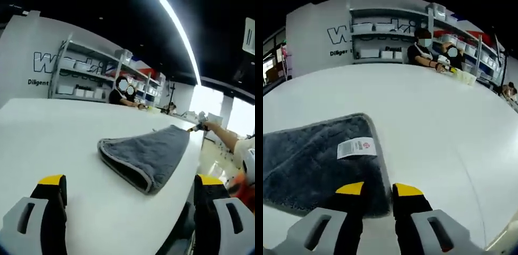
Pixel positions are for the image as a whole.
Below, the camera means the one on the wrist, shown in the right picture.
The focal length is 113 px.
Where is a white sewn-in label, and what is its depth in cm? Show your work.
Location: (355, 147)
Edge pixels: (337, 149), (375, 146)
Span in the image = √((375 - 337)² + (149 - 146)²) = 38 px
Real span ≈ 5.0 cm
Distance from the camera = focal length · real span / span in the image = 113 · 5.0 / 38 = 14.9 cm
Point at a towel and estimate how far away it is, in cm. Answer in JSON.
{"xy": [301, 159], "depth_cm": 12.7}
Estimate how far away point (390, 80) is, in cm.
43.3
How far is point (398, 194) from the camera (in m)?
0.08
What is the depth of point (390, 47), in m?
2.02
